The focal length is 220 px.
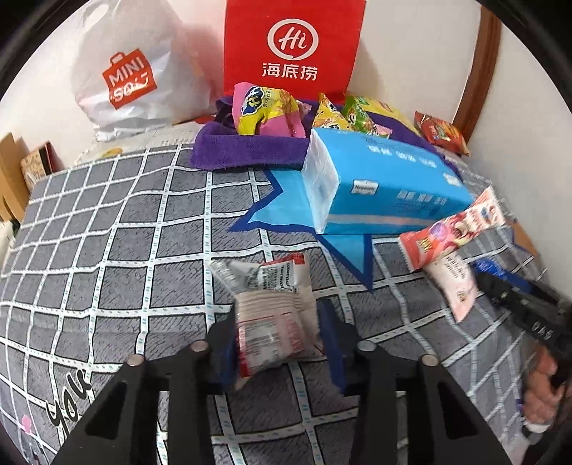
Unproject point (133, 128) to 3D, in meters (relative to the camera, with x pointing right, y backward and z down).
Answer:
(-0.260, -0.277, -0.210)

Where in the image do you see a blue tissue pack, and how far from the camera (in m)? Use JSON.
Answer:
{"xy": [386, 186], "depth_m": 0.133}

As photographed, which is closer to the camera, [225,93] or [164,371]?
[164,371]

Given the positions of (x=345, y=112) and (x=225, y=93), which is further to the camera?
(x=225, y=93)

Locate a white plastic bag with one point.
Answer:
(132, 72)

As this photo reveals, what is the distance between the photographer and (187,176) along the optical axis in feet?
0.653

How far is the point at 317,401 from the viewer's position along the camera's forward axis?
0.297 ft

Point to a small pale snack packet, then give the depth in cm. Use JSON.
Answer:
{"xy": [272, 322], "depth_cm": 9.7}

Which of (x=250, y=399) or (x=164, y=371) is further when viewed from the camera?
(x=250, y=399)

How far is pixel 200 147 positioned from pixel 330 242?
0.154 metres

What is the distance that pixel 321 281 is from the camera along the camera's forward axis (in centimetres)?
14.2

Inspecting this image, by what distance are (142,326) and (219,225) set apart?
0.305ft

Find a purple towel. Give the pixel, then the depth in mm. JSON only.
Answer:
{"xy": [243, 147], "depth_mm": 190}

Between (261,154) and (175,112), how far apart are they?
0.765ft

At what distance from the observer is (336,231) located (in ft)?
0.549

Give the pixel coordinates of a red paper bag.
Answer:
[293, 47]

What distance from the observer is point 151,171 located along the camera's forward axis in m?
0.198

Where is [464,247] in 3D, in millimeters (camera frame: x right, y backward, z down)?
(203, -183, -1)

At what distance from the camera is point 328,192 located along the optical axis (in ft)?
0.476

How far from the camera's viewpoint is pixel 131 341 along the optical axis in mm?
97

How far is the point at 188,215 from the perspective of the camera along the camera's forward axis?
0.167 metres

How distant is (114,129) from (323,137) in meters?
0.367
